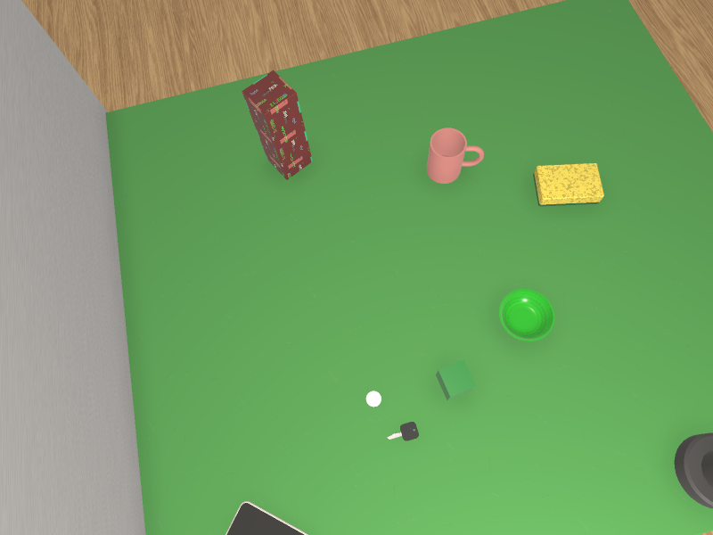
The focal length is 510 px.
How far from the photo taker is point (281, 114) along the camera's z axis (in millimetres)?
849

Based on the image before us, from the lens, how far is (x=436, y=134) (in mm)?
930

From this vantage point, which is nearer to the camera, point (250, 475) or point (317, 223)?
point (250, 475)

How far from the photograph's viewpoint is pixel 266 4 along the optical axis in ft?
7.030

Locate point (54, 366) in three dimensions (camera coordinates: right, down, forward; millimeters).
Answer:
(-392, 128, 669)

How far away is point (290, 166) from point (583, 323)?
1.954 ft

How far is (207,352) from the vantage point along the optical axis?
35.03 inches

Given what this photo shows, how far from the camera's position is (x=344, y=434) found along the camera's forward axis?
828mm

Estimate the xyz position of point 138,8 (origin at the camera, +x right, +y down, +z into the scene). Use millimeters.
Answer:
(-920, -1093, 2172)

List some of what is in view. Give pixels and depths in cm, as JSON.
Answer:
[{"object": "block", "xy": [455, 380], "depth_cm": 80.7}, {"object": "bowl", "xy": [527, 315], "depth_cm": 88.0}, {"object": "mug", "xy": [449, 147], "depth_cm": 98.0}, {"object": "sponge", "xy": [568, 185], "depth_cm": 94.0}]

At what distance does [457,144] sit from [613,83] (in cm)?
38.1

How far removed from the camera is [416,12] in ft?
6.828

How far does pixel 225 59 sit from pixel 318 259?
1441 millimetres

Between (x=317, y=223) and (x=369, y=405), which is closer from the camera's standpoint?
(x=369, y=405)

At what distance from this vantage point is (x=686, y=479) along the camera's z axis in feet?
2.469

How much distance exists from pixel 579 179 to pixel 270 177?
1.912 ft

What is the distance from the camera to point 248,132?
3.463ft
